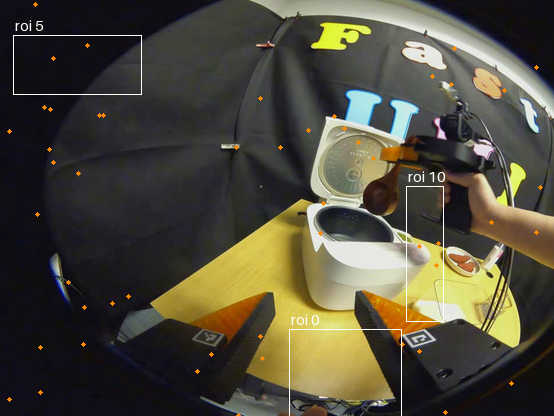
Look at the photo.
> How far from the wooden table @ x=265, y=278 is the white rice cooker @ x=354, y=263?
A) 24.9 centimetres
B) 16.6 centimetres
A
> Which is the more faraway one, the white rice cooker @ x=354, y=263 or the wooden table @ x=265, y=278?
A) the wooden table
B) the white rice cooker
A
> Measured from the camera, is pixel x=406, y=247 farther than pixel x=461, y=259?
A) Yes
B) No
B
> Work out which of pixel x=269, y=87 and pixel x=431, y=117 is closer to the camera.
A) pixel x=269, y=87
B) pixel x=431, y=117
B
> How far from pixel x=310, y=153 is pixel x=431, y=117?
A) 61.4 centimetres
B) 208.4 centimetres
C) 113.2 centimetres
A
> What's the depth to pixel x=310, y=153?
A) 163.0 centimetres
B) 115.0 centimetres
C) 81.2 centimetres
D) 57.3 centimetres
C
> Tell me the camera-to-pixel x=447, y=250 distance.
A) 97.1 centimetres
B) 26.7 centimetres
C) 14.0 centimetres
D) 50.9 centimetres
D
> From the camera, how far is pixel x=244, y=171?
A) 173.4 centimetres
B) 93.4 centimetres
B
